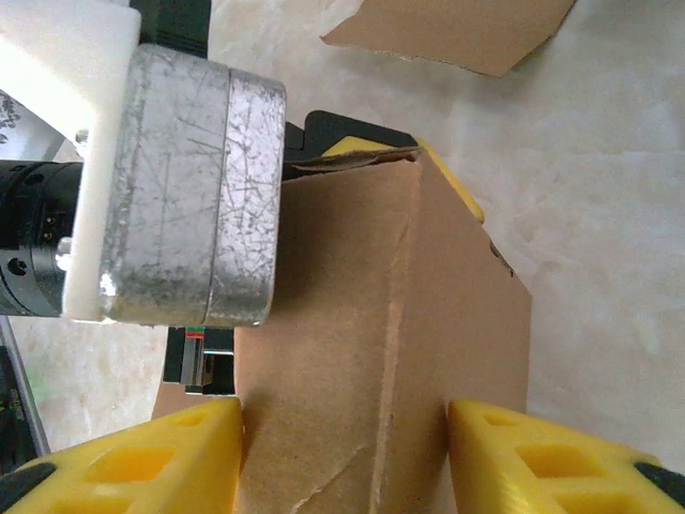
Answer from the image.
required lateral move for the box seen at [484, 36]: Right
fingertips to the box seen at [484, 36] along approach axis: 8.2 in
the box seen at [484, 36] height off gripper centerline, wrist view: Up 3.3 in
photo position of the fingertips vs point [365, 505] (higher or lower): Higher
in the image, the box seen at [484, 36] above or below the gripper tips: Above
